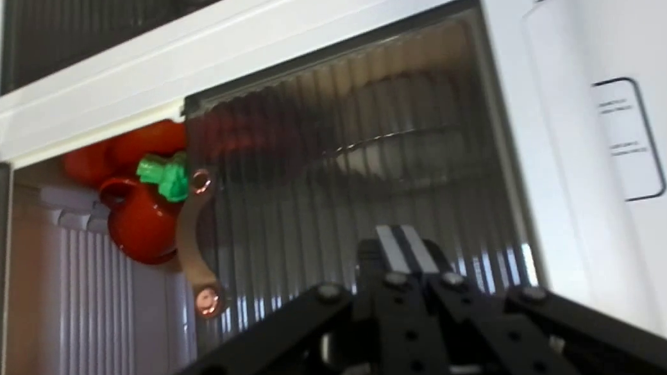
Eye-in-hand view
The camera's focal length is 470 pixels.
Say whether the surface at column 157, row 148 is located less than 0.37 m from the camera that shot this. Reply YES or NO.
NO
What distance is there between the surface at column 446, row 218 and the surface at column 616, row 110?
0.351 m
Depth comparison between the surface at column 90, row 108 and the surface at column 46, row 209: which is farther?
the surface at column 46, row 209
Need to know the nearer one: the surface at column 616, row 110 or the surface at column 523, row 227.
the surface at column 523, row 227
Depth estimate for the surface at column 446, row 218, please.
0.255 m
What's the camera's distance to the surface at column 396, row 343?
0.094 m
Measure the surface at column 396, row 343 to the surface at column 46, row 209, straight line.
0.471 m
